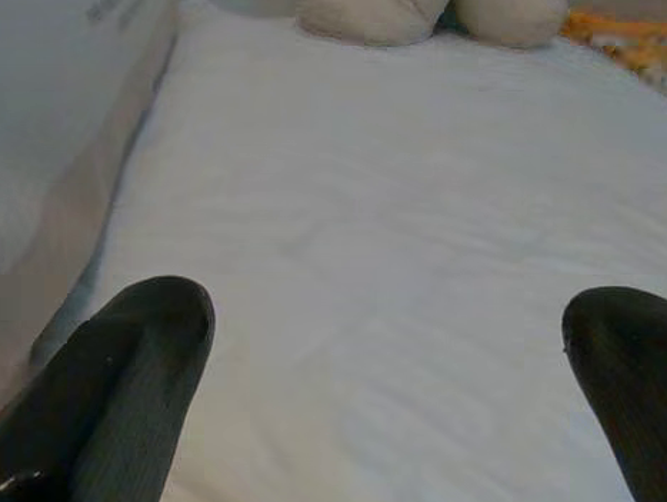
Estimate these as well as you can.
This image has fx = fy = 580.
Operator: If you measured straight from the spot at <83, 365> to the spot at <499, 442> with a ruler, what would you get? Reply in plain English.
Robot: The spot at <83, 365> and the spot at <499, 442> are 293 millimetres apart.
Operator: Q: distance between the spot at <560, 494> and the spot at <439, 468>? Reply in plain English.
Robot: The spot at <439, 468> lies at a distance from the spot at <560, 494> of about 62 millimetres.
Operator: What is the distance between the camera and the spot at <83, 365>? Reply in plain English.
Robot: The spot at <83, 365> sits 70 millimetres from the camera.
